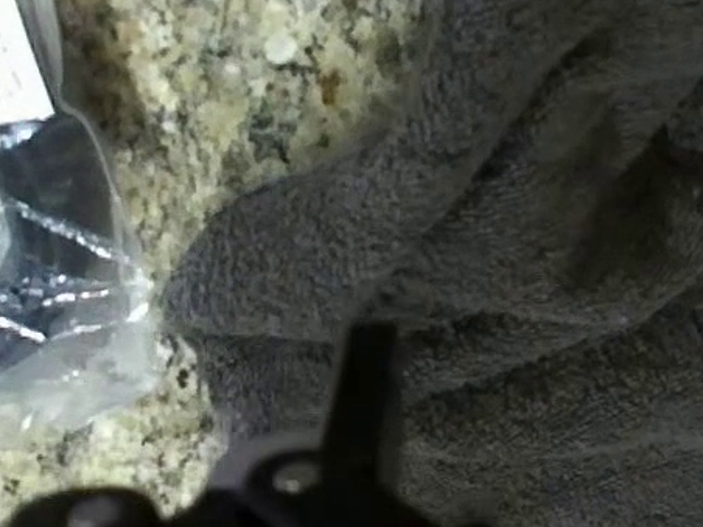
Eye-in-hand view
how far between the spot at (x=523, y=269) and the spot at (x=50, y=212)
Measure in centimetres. About 14.1 centimetres.
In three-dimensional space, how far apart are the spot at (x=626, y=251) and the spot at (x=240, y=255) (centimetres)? The distance is about 10.1 centimetres.
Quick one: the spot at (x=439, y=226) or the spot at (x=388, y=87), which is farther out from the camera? My answer is the spot at (x=388, y=87).
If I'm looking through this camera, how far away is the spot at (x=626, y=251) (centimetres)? That's 29.7 centimetres.
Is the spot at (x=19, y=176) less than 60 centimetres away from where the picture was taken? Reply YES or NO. YES
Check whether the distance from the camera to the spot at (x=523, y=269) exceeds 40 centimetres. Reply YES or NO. NO
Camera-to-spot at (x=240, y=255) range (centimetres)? The spot at (x=240, y=255) sits about 30.3 centimetres away.
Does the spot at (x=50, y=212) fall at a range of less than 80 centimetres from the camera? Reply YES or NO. YES
